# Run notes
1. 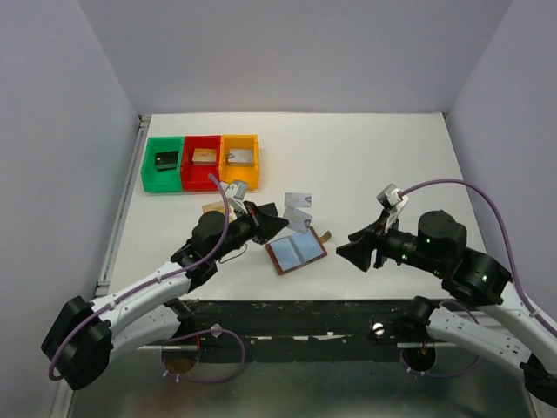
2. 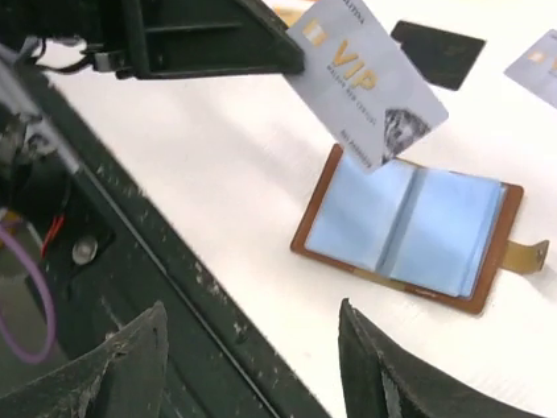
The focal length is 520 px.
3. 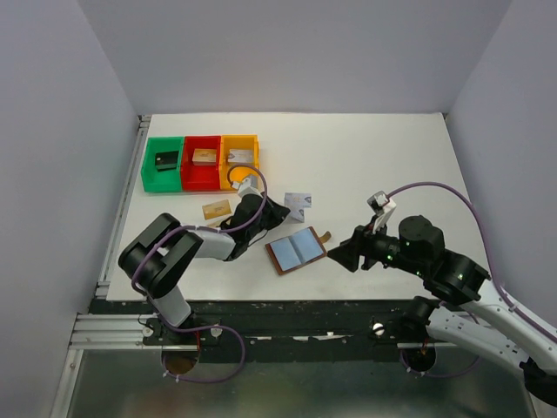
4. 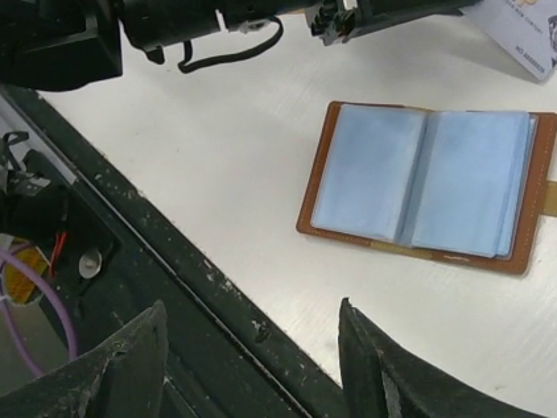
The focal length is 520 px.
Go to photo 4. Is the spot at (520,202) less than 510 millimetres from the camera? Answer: yep
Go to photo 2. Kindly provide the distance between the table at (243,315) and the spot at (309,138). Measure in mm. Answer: 172
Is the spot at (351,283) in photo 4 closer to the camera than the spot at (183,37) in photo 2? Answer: nope
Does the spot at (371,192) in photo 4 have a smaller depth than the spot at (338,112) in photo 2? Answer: nope
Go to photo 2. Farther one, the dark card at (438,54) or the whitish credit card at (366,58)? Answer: dark card
